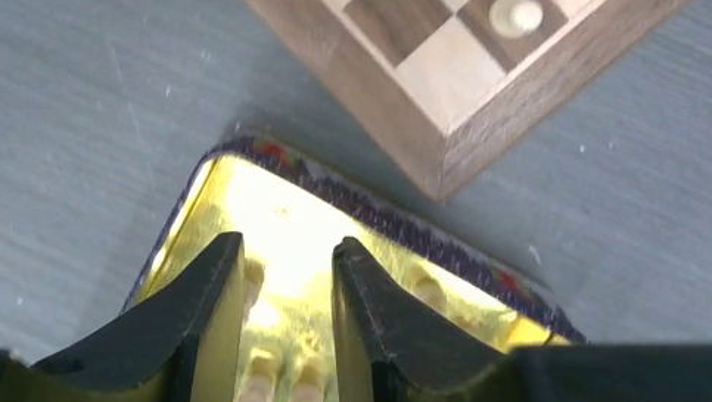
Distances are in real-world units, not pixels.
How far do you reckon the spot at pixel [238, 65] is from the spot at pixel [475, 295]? Roughly 14.7 cm.
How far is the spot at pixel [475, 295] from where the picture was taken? Roughly 29.4 cm.
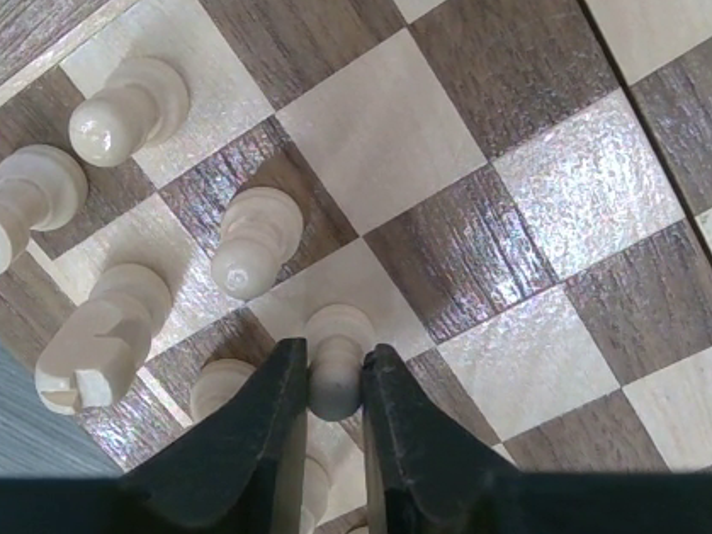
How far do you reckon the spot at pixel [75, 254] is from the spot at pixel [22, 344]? Roughly 2.9 cm.
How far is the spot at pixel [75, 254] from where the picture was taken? Roughly 15.7 cm.
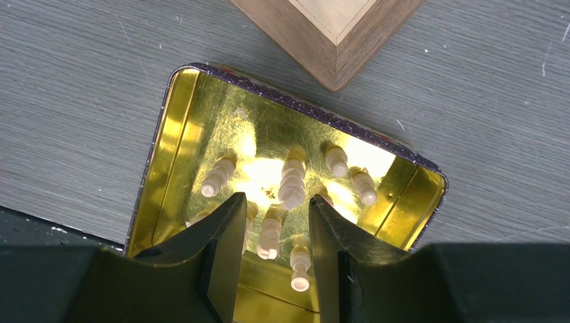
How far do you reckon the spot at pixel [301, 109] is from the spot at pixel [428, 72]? Roughly 10.2 cm.
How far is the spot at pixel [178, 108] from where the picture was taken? Roughly 18.8 cm.
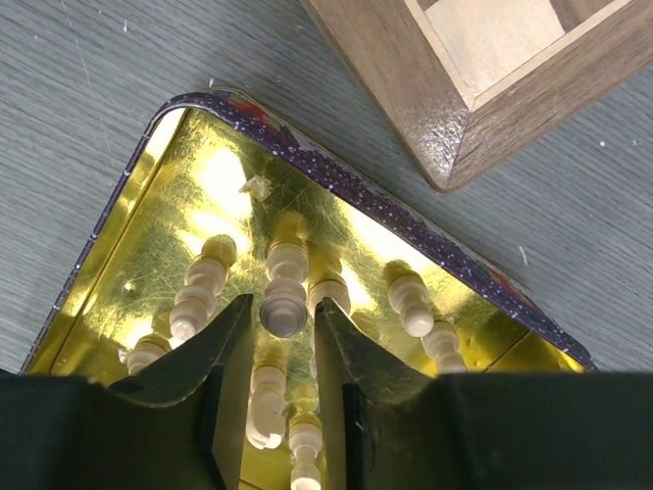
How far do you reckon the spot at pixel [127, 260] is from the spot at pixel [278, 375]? Roughly 8.5 cm.
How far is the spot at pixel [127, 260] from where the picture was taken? Roughly 18.3 cm.
